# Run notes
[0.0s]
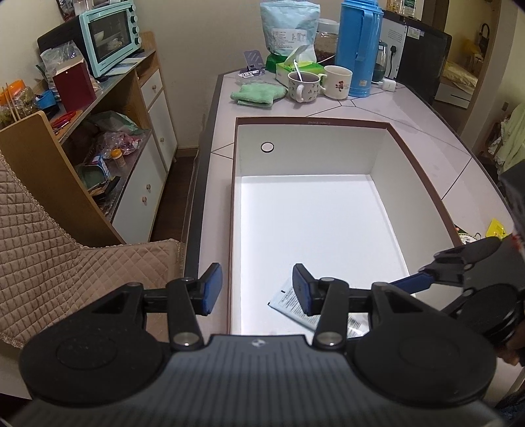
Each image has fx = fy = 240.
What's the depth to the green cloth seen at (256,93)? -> 0.580 m.
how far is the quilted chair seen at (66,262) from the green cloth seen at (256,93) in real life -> 0.782 m.
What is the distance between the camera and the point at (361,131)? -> 0.343 m.
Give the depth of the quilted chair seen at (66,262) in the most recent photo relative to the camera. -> 0.602 m.
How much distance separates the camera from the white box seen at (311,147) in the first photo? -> 0.370 m.
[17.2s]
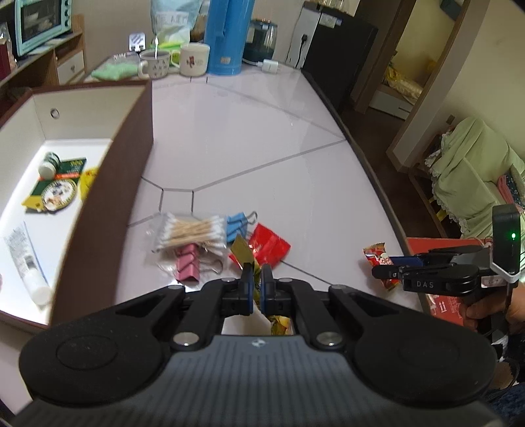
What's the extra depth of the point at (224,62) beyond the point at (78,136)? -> 0.255 m.
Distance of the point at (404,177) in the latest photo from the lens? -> 1.917 m.
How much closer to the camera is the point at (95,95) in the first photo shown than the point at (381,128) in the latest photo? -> 1.837 m.
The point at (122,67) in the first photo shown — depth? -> 0.781 m.
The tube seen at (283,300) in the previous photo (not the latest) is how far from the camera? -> 0.277 m.
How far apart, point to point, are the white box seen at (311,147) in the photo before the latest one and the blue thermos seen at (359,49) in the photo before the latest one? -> 0.423 m.
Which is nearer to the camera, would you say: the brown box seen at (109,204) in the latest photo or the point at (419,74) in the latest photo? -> The brown box seen at (109,204) in the latest photo.
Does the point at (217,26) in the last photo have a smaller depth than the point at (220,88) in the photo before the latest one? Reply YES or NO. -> YES.
